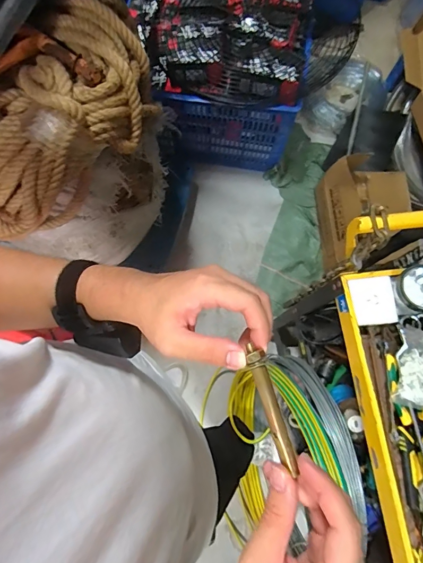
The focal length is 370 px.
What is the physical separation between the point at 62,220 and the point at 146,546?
29.78 inches

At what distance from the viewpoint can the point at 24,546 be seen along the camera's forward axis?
0.678ft

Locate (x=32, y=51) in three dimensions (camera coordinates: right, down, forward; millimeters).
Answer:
(-332, -427, 657)

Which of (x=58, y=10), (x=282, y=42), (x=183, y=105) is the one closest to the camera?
(x=58, y=10)

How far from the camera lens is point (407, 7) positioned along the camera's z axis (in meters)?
1.484

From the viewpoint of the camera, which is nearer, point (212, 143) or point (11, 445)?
point (11, 445)

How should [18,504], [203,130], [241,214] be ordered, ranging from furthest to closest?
[241,214] > [203,130] > [18,504]

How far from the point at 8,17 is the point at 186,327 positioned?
0.596m

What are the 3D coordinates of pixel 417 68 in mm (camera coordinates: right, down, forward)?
(718, -742, 1233)

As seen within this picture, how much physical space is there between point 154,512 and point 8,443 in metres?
0.137

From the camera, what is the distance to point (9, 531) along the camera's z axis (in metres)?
0.204

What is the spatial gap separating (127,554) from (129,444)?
0.072 metres

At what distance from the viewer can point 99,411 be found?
1.023 feet

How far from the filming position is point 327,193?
1293 mm

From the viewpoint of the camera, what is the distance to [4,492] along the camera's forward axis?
0.691ft

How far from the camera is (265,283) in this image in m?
1.419

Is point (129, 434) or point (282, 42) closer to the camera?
point (129, 434)

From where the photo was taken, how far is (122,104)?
68.6 centimetres

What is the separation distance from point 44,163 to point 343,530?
686mm

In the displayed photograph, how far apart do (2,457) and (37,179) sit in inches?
23.18

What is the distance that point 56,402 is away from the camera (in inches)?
11.19

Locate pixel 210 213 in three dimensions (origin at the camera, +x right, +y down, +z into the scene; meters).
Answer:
(-0.002, -0.291, 1.546)

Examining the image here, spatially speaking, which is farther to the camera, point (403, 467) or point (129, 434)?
point (403, 467)
